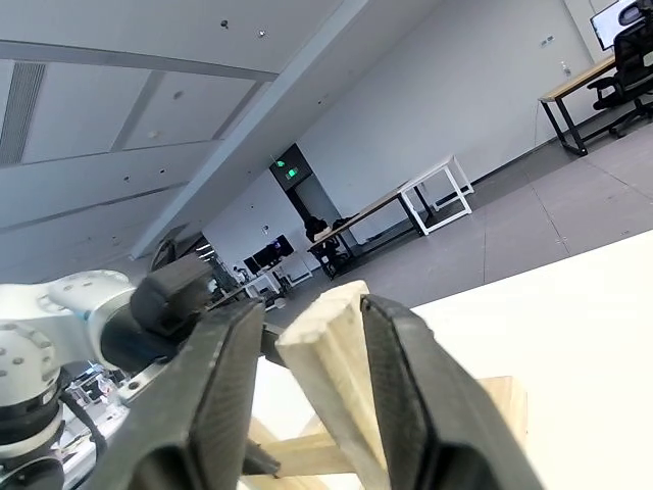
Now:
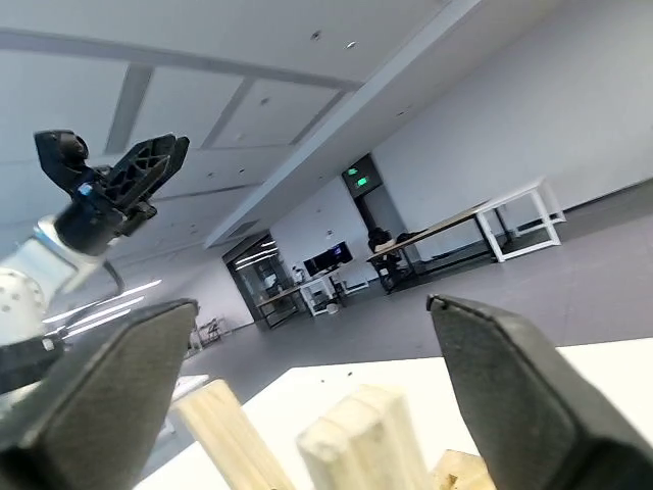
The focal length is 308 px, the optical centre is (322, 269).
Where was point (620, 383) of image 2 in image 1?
[525, 299]
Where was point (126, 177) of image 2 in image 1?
moved
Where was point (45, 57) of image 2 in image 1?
out of view
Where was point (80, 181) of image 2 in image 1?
moved
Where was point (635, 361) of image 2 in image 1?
[533, 281]
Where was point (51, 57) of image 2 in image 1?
out of view
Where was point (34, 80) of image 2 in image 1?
out of view
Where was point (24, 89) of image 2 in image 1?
out of view
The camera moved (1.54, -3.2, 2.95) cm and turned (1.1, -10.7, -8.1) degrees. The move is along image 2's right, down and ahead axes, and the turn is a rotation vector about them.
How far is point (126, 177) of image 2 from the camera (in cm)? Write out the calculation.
Match in image 1: it moved, so can't triangulate
Depth ≈ 29.1 cm
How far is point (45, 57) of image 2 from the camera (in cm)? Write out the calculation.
Match in image 1: out of view, so can't triangulate
Depth ≈ 141.4 cm
